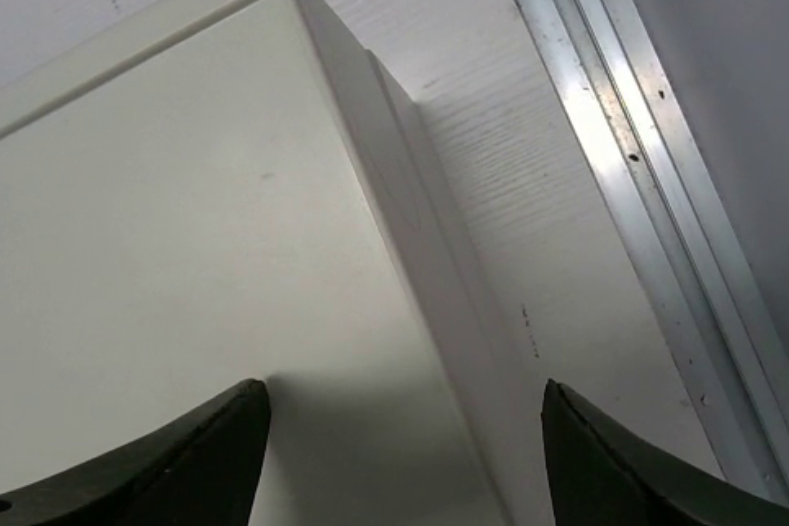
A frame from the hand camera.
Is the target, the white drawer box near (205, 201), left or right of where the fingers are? left
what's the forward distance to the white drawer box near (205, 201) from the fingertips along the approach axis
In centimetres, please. approx. 3.1 cm
